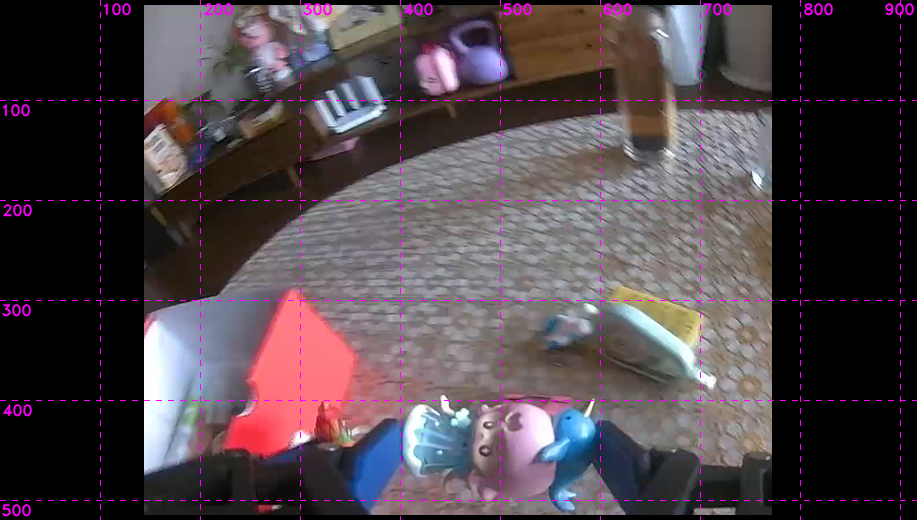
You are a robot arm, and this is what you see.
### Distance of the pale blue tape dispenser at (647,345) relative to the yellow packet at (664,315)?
32 millimetres

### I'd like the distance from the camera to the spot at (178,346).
471 millimetres

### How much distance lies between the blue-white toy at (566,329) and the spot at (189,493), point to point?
278 millimetres

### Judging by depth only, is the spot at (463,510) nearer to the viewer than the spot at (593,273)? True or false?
true

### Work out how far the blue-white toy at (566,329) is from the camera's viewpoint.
308 millimetres

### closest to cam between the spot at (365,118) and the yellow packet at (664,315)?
the yellow packet at (664,315)

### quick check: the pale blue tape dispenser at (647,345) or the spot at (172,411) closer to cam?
the pale blue tape dispenser at (647,345)

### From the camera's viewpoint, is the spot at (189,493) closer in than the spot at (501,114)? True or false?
true

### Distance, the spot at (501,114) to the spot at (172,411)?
1598 millimetres

